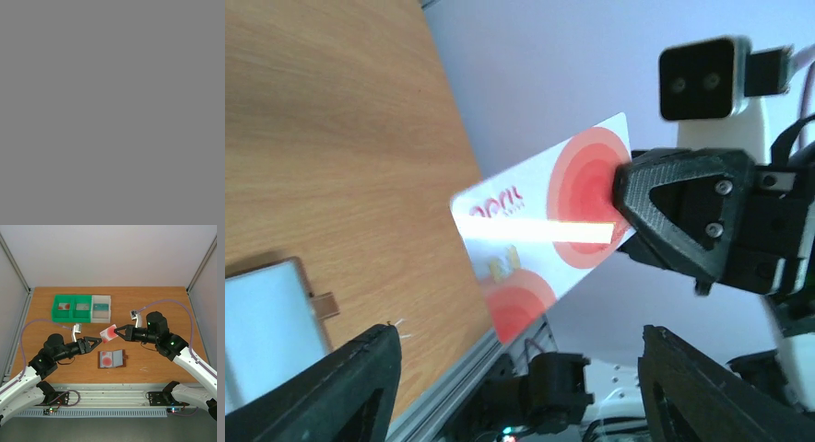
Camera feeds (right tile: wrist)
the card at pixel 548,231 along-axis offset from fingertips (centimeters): 3.6
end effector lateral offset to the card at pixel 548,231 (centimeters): right: 0.9
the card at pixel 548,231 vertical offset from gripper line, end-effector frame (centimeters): up: 1.5
